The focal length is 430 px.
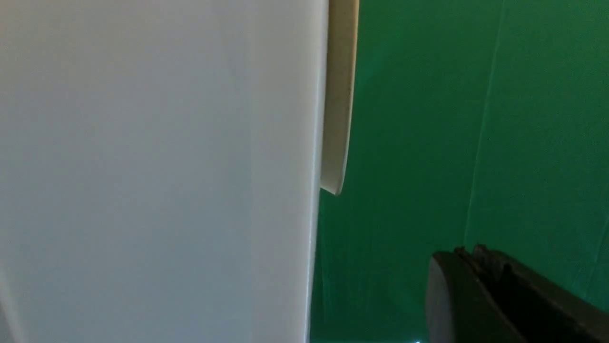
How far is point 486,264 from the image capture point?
0.106 m

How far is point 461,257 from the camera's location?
0.360ft

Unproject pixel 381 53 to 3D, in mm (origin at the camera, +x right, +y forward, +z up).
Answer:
(111, 637, 182)

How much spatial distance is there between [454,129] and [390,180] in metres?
0.129

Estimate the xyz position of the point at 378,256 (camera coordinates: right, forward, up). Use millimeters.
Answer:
(132, 791, -146)

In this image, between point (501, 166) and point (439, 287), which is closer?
point (439, 287)

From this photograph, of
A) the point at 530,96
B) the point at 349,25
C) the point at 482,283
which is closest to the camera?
the point at 482,283

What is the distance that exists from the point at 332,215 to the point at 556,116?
38.0 centimetres

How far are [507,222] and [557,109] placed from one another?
198mm

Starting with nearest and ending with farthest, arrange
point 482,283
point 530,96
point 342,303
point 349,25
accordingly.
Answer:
point 482,283 < point 349,25 < point 530,96 < point 342,303

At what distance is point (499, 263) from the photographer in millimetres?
106

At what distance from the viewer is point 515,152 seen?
0.665 m

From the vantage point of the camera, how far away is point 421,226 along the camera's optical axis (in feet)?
2.493

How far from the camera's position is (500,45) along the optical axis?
1.983 ft

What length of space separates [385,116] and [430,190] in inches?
6.10

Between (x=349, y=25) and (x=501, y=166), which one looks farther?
(x=501, y=166)

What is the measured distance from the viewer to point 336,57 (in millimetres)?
168

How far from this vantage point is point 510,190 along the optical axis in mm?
693

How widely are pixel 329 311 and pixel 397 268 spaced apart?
0.548 ft

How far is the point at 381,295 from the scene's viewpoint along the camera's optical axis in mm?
829

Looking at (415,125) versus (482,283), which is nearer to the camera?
(482,283)

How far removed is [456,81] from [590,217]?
315mm

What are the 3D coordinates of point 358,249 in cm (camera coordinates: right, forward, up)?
(9.6, 78.7, -13.4)
